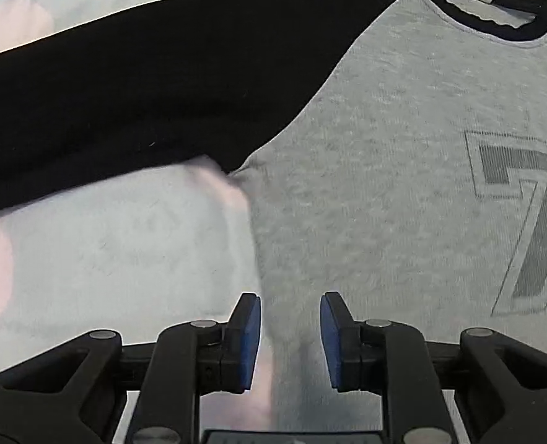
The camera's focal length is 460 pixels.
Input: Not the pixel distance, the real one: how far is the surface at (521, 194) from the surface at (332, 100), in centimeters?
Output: 13.9cm
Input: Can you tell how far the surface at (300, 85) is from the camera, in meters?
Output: 0.264m
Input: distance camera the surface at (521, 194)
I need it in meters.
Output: 0.272m
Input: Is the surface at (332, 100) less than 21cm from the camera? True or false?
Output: False
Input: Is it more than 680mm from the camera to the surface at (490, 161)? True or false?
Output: False
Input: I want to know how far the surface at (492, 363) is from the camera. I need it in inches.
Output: 3.2in
